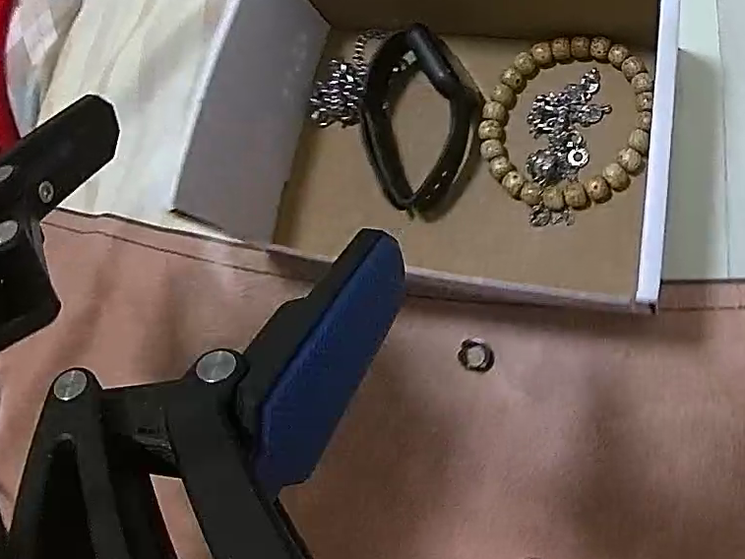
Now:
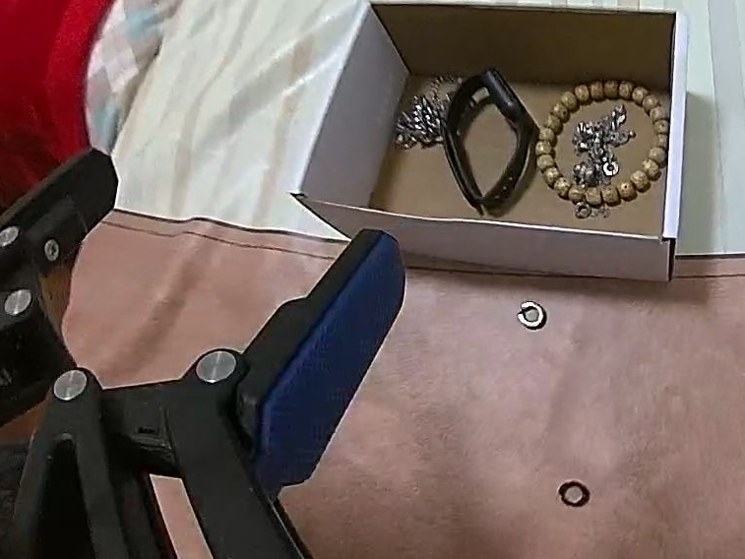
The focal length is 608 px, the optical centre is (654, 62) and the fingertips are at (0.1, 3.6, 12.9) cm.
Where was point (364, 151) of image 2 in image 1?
[267, 134]
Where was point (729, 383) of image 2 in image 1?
[726, 444]
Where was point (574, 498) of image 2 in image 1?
out of view
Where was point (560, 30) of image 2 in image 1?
out of view
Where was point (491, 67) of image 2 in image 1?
[419, 22]
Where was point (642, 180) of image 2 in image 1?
[617, 176]
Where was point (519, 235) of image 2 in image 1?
[453, 252]
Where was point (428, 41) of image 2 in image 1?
out of view
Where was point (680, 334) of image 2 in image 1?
[665, 382]
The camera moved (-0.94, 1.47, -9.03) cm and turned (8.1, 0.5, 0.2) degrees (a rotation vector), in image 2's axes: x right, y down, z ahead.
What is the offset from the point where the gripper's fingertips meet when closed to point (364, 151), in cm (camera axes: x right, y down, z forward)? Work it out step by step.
In image 1: (267, 134)
Lens distortion: too large to triangulate
Depth ≈ 30.5 cm
Right of the camera ≈ -15.9 cm
Down from the camera ≈ 4.9 cm
Offset = (right, down, depth) - fingertips = (-15.9, 4.9, 30.5) - (0.1, 3.6, 12.9) = (-16.0, 1.3, 17.6) cm
If I closed now, would that point be between the fingertips? no
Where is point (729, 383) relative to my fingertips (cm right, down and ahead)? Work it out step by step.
In image 1: (726, 444)
Lens distortion: too large to triangulate
Depth ≈ 26.0 cm
Right of the camera ≈ 3.6 cm
Down from the camera ≈ 15.3 cm
Offset = (right, down, depth) - fingertips = (3.6, 15.3, 26.0) - (0.1, 3.6, 12.9) = (3.5, 11.7, 13.1) cm
If I closed now, would that point be between the fingertips? no
